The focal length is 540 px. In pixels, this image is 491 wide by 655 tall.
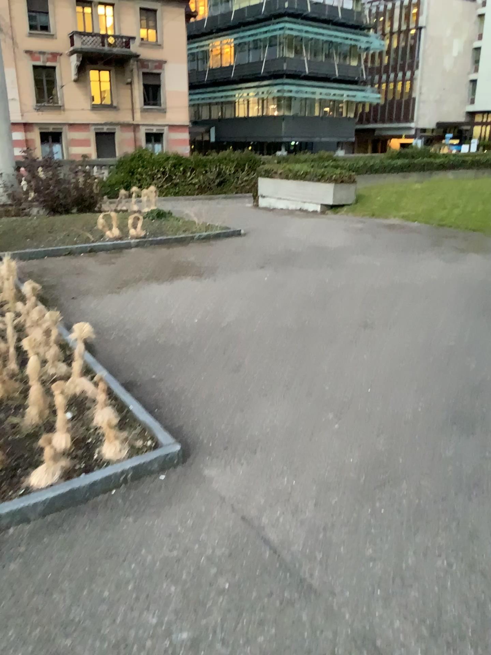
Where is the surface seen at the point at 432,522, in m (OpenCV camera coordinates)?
(0.73, 0.78, 2.11)

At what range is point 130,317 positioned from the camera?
178 inches

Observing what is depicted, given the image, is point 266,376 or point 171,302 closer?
point 266,376

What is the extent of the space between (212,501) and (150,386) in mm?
1167

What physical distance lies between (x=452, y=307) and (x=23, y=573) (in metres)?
3.82

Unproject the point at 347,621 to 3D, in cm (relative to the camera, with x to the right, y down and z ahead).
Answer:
(32, 94, 169)

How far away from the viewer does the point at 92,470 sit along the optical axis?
237 cm

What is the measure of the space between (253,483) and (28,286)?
92.2 inches

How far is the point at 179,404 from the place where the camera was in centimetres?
308

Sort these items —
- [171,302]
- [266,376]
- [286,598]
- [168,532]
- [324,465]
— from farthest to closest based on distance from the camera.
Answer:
[171,302]
[266,376]
[324,465]
[168,532]
[286,598]

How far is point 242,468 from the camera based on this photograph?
249 centimetres

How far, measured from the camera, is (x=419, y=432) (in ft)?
9.01

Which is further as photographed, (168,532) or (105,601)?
(168,532)

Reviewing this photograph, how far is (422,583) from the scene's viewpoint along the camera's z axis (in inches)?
71.7

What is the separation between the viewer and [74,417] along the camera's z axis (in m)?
2.81

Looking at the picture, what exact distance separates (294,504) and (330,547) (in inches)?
10.8

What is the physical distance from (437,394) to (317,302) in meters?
1.83

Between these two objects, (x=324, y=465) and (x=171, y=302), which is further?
(x=171, y=302)

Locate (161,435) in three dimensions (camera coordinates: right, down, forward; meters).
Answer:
(-0.41, 0.56, 2.67)

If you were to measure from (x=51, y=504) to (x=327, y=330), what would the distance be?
2499mm

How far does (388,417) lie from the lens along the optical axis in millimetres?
2904

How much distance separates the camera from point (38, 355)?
3342 millimetres

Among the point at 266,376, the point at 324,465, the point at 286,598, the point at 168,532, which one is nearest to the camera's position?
the point at 286,598
